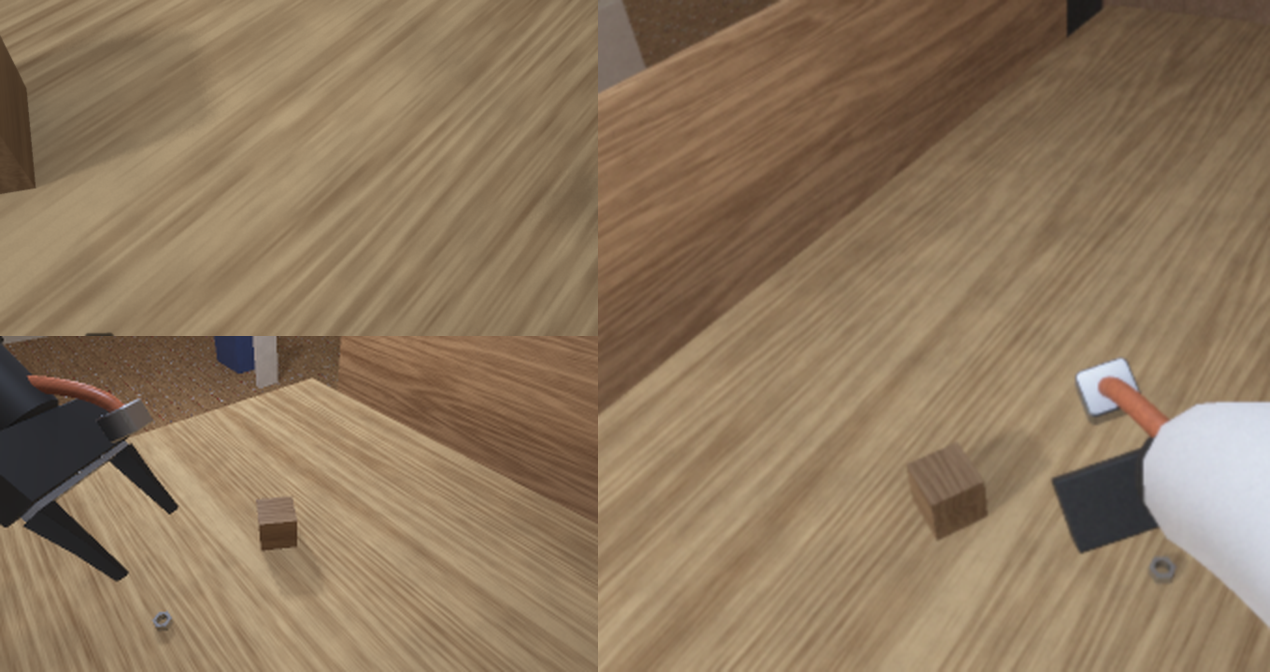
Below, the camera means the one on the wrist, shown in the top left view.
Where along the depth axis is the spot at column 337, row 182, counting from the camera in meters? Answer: 0.253 m.
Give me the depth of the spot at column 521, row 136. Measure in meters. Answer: 0.288 m.
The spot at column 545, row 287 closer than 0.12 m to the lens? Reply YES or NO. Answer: NO.
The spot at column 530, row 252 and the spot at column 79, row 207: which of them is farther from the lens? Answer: The spot at column 530, row 252.
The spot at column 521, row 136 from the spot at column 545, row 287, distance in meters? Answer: 0.085 m.
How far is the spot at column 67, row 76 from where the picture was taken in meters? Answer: 0.248 m.
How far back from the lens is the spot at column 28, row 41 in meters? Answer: 0.252 m.
